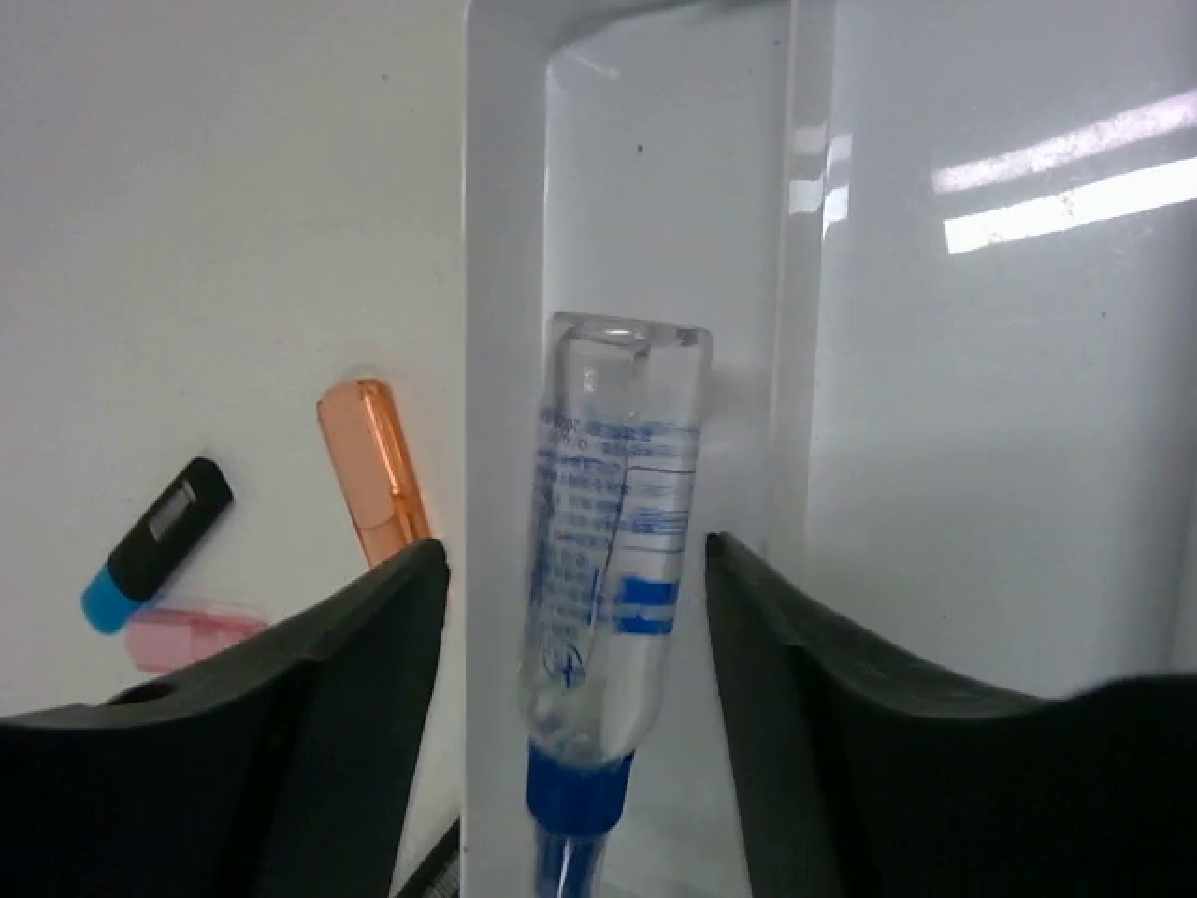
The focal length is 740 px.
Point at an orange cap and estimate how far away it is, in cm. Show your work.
Pixel: (360, 420)
Opposite edges: (339, 480), (409, 458)
Apparent size = √((409 − 339)² + (480 − 458)²) = 73 px
Real size ≈ 2.5 cm
Depth = focal length × real size ÷ apparent size = 740 × 2.5 ÷ 73 = 25.3 cm
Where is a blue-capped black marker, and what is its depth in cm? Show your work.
Pixel: (189, 506)
Opposite edges: (133, 528), (178, 565)
Apparent size = √((178 − 133)² + (565 − 528)²) = 58 px
Real size ≈ 2.4 cm
Depth = focal length × real size ÷ apparent size = 740 × 2.4 ÷ 58 = 30.6 cm
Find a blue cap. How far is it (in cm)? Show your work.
Pixel: (105, 607)
Opposite edges: (89, 585), (126, 622)
Apparent size = √((126 − 89)² + (622 − 585)²) = 52 px
Real size ≈ 2.3 cm
Depth = focal length × real size ÷ apparent size = 740 × 2.3 ÷ 52 = 32.7 cm
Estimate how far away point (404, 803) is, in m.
0.115
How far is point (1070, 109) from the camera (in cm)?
15.3
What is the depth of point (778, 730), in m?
0.088
